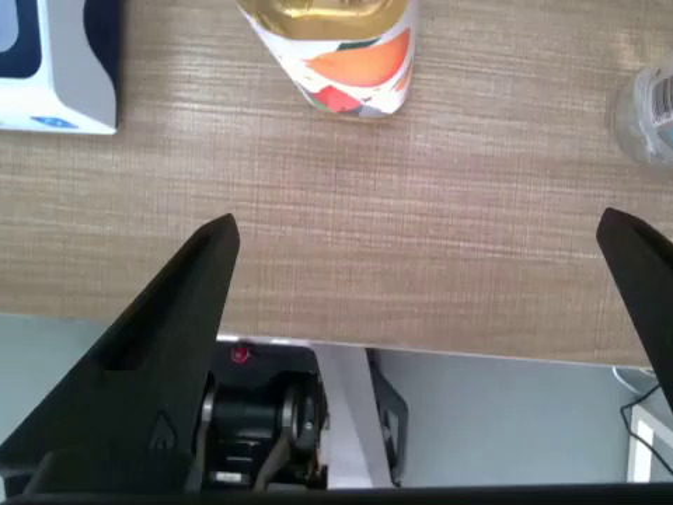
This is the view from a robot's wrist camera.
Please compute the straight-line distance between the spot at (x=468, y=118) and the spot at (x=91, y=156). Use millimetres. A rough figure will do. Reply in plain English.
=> Roughly 232 mm.
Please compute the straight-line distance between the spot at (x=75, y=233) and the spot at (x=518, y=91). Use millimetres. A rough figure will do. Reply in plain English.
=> Roughly 285 mm.
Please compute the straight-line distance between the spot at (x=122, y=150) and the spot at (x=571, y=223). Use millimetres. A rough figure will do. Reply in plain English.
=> Roughly 276 mm.
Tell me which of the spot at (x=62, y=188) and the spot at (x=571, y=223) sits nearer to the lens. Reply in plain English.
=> The spot at (x=571, y=223) is closest.
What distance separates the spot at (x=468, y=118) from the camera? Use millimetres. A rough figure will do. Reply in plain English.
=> Looks like 265 mm.
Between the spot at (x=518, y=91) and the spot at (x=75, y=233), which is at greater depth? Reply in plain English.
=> I think the spot at (x=75, y=233).
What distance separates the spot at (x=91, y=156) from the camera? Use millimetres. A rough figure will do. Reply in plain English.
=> Estimated at 299 mm.
